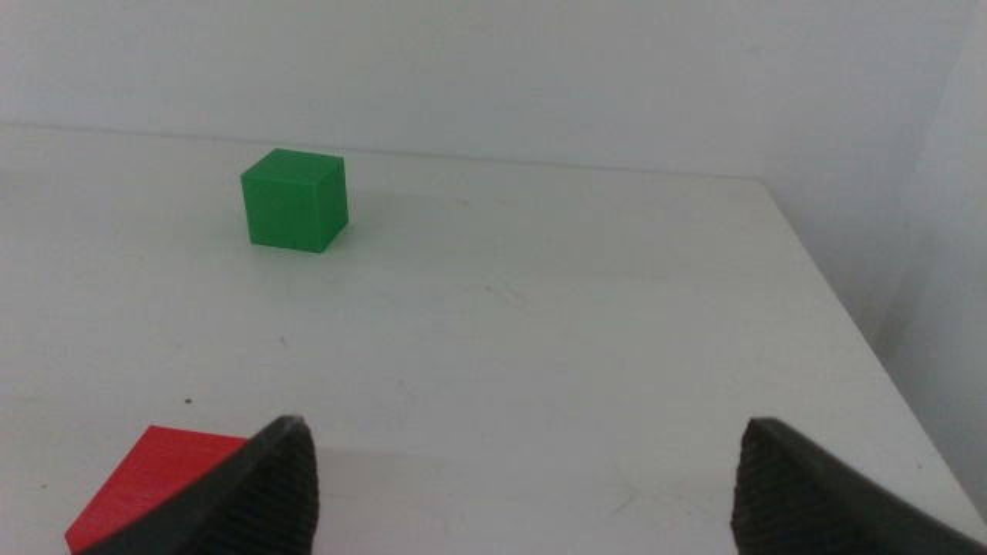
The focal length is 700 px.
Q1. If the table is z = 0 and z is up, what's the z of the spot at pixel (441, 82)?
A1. roughly 2.7 in

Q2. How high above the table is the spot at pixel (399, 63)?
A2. roughly 3.2 in

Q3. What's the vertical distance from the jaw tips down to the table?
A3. roughly 6.2 in

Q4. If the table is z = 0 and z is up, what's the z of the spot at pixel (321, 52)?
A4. roughly 3.4 in

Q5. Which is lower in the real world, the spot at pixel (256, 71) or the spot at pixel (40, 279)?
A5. the spot at pixel (40, 279)

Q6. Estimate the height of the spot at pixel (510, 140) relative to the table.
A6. roughly 0.8 in

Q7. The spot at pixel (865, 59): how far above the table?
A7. roughly 4.6 in

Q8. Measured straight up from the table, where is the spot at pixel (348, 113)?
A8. roughly 1.3 in

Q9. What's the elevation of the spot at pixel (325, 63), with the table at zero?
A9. roughly 3.0 in

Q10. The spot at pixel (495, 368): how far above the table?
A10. roughly 0.0 in

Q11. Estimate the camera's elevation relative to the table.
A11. roughly 9.7 in

